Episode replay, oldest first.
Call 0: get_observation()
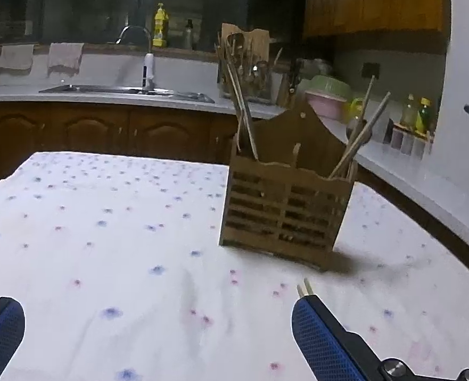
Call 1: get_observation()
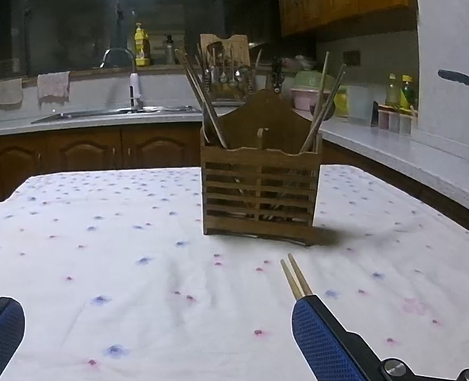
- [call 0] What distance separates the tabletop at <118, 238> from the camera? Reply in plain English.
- About 37.1 centimeters.
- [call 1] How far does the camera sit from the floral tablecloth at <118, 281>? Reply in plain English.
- Estimated at 30.8 centimeters.
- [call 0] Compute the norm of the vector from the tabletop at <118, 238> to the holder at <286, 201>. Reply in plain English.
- About 20.2 centimeters.
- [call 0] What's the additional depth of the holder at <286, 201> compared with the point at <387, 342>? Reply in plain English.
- About 9.3 centimeters.
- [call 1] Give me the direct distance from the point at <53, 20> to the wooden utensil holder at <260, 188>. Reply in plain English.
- Just about 210.5 centimeters.
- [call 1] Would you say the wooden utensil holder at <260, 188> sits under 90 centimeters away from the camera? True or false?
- true
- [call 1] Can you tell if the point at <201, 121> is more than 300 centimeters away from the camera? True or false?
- false
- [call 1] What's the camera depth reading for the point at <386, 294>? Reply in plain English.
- It's about 30.8 centimeters away.
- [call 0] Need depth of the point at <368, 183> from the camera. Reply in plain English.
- The point at <368, 183> sits about 87.5 centimeters away.
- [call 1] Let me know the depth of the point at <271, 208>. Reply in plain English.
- 40.8 centimeters from the camera.
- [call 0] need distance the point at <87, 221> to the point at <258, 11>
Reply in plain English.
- I'd say 198.6 centimeters.
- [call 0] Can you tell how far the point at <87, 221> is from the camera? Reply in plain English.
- Its depth is about 39.5 centimeters.
